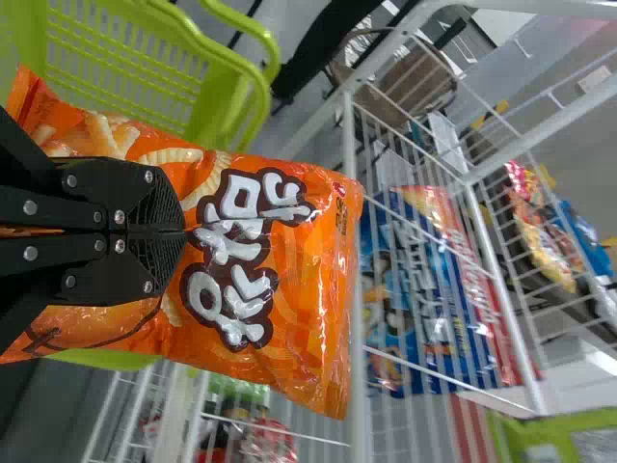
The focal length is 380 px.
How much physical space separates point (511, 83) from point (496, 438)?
2.374 m

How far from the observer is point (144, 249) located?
0.143 meters

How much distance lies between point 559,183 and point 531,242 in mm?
1043

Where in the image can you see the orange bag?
(313, 289)

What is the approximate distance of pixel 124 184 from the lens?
0.130m

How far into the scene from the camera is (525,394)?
0.393 metres

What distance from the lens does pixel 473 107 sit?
239.6 cm

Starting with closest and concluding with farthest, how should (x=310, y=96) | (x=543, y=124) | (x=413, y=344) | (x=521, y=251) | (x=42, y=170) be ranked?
(x=42, y=170) → (x=413, y=344) → (x=543, y=124) → (x=521, y=251) → (x=310, y=96)

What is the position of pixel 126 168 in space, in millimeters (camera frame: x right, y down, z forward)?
(-64, -21, 131)

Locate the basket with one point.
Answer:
(221,83)

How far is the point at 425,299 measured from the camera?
1.465ft

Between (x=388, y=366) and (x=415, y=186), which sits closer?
(x=388, y=366)

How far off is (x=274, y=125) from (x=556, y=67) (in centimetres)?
155.6

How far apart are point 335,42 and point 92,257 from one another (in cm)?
201.7

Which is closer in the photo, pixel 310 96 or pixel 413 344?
pixel 413 344

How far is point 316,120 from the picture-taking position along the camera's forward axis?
0.521 m

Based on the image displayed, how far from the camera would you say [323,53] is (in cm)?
193.4

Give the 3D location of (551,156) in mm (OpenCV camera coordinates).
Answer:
(1166, -355, 1838)

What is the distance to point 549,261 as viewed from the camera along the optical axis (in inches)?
44.28
